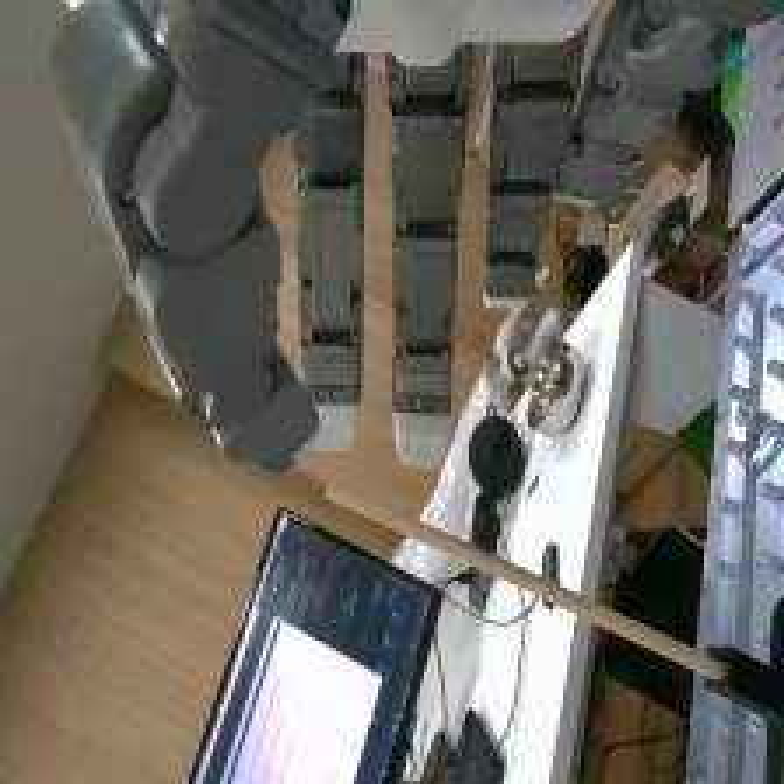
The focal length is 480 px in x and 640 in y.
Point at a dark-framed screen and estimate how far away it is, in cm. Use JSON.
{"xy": [316, 586], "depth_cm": 85.6}
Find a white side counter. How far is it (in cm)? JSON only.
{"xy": [593, 411], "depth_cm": 62.8}
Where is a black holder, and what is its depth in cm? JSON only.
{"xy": [754, 680], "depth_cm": 15.1}
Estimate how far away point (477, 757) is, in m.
0.629
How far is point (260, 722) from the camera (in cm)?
81.1
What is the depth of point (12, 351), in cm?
194.1
